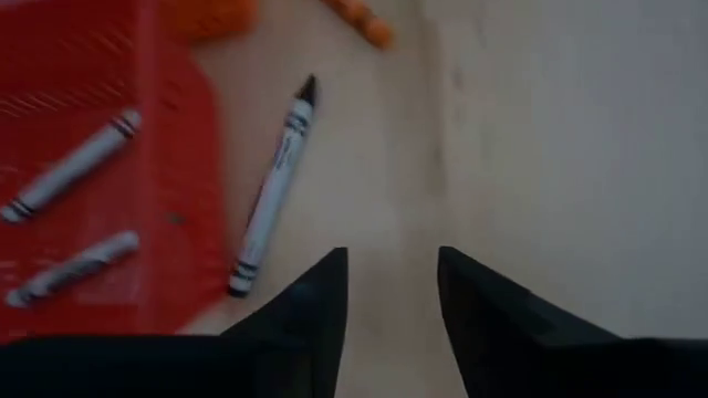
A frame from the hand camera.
- Which direction, right or left, in the image should the grey-white crayon seen at [106, 142] be carried to place it onto the orange crayon seen at [370, 31]?
- right
- Where would you grab the grey-white crayon seen at [106, 142], its left or right side, to pull it out toward the nearest side edge of the image?
- left
- Measuring distance in pixels from the image's bottom edge, which of the orange crayon seen at [370, 31] or the grey-white crayon seen at [106, 142] is farther?
- the orange crayon
